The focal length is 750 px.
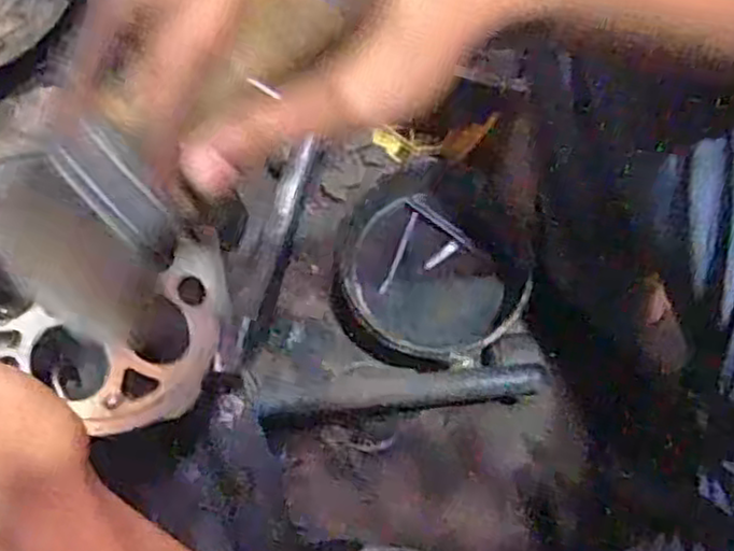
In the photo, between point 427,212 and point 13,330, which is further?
point 427,212

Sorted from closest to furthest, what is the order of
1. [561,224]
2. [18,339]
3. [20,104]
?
1. [18,339]
2. [561,224]
3. [20,104]

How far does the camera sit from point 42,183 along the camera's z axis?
0.952ft

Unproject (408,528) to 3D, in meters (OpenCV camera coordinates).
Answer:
(0.041, 0.250, 0.739)

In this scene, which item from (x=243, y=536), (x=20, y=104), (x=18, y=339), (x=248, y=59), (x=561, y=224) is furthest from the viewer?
(x=20, y=104)

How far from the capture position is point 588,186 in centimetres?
76.5

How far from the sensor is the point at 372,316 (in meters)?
0.803

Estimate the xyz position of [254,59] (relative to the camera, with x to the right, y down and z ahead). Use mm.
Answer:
(-35, -67, 232)

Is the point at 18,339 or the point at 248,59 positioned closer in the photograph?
the point at 248,59

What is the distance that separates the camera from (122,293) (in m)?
0.304

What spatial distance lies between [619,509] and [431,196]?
0.371 meters

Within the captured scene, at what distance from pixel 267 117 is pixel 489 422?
0.603 metres

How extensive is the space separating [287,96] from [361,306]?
0.575m

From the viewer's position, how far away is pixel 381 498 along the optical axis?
2.468ft

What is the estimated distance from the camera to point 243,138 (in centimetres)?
24.8

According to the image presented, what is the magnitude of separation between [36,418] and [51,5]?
0.709 m

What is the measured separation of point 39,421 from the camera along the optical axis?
229 millimetres

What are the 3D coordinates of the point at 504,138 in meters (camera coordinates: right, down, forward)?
(0.141, -0.141, 0.771)

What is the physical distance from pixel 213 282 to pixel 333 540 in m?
0.465

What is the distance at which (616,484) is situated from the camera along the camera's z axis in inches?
29.67

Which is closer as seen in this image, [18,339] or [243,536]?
[18,339]

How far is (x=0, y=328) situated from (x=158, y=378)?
0.062m

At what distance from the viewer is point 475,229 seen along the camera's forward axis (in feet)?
2.625
